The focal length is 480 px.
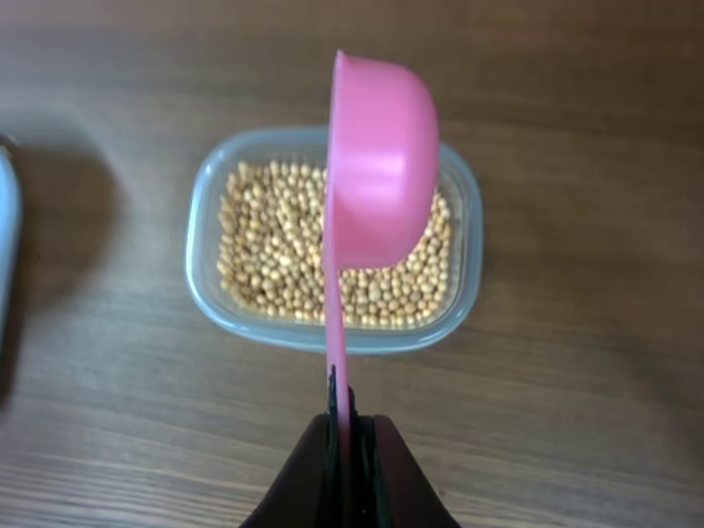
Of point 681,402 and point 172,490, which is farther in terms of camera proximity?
point 172,490

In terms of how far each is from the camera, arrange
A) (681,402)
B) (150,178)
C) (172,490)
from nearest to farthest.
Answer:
(681,402)
(172,490)
(150,178)

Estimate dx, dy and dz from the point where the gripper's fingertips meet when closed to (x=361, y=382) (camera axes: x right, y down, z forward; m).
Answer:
(0.007, 0.043, 0.221)

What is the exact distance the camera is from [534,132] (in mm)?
326

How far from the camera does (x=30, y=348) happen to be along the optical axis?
13.37 inches

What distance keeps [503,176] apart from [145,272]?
259mm

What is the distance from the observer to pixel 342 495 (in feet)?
0.251

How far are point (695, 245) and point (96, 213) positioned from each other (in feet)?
1.362

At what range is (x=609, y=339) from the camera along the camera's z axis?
304 millimetres

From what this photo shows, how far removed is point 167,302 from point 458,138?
23.4cm

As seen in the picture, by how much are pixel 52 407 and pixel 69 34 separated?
0.930 feet

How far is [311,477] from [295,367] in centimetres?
25.9

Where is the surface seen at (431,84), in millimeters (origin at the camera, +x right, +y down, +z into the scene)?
(57, -128, 337)

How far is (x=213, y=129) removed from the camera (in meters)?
0.348

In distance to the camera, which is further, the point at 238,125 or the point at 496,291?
the point at 238,125

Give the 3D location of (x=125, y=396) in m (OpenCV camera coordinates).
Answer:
(-0.157, 0.092, 0.329)

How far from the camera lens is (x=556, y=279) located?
0.312 metres

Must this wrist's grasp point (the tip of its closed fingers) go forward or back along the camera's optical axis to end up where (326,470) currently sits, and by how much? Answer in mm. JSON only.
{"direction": "back", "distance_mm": 25}

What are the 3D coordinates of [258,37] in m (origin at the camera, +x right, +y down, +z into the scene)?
(-0.069, -0.169, 0.354)

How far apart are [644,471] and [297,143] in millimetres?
291

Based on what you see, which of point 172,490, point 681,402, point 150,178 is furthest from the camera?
point 150,178

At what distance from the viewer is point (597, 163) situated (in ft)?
1.047

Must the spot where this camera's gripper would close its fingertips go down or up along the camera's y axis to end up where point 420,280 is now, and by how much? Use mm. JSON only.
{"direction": "up", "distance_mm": 25}

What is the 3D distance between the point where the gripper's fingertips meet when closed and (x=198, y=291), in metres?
0.182

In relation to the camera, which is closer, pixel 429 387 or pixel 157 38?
pixel 429 387

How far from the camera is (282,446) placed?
31.5 cm

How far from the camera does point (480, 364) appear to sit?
0.310 metres
